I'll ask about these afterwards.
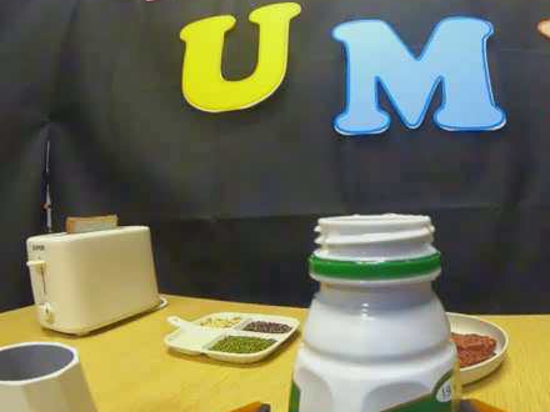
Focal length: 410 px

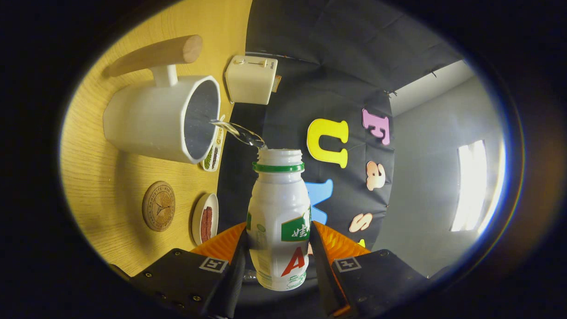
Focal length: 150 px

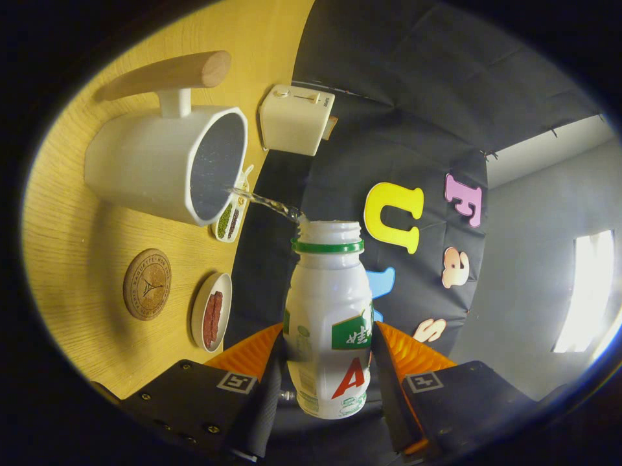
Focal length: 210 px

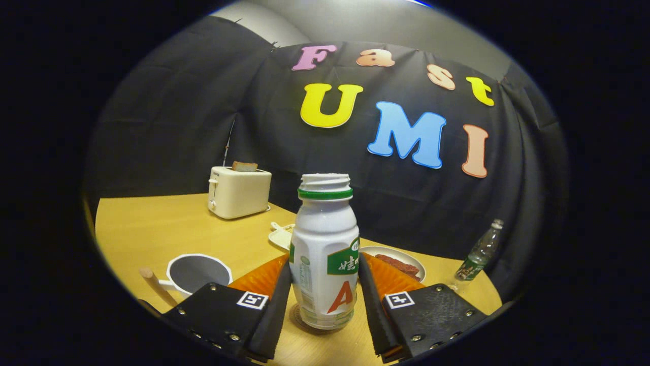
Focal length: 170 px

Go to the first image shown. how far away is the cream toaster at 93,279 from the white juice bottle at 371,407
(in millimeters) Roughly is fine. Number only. 658
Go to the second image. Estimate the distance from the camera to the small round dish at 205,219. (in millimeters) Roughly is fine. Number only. 385
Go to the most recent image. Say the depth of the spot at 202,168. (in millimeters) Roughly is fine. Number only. 877
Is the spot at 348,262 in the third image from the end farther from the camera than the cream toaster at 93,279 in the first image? No
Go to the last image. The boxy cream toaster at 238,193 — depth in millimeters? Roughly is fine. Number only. 516
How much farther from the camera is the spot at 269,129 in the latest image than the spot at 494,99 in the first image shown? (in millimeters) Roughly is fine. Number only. 180
